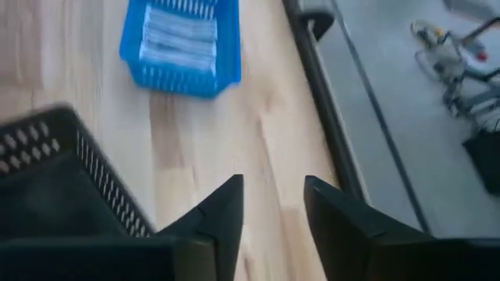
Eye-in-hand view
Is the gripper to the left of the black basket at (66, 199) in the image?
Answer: no
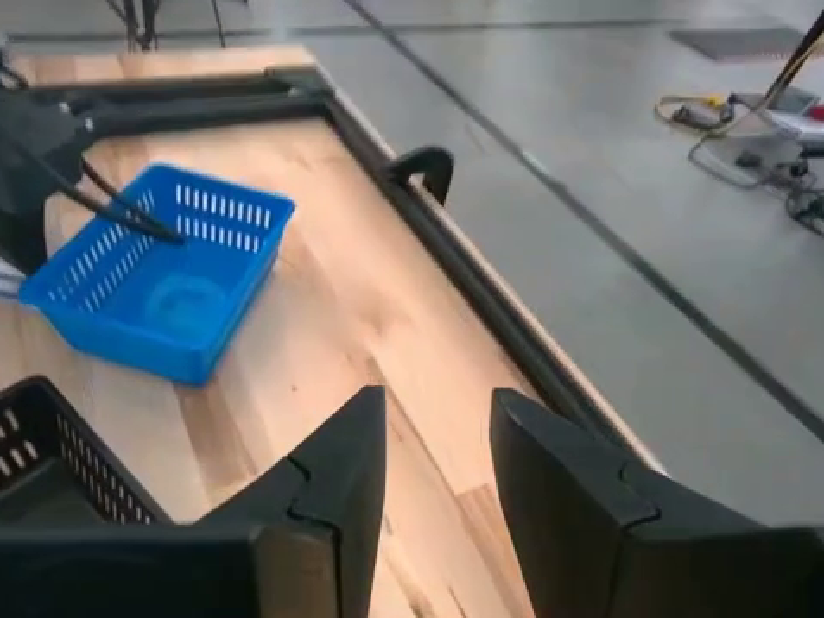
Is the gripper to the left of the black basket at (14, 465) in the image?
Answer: no
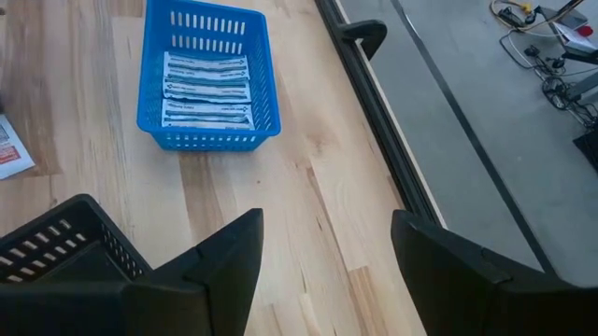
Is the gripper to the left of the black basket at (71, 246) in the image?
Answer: no
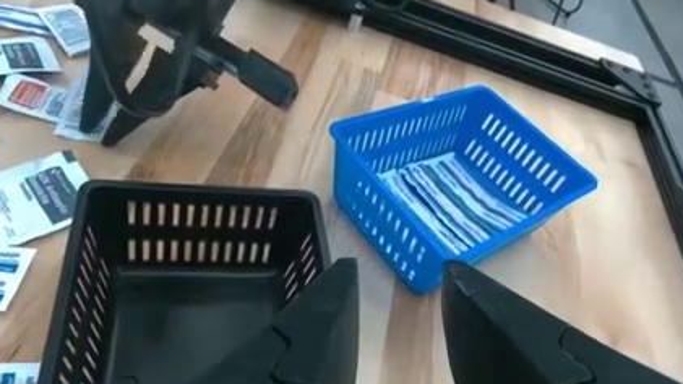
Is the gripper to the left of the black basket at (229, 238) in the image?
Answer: no
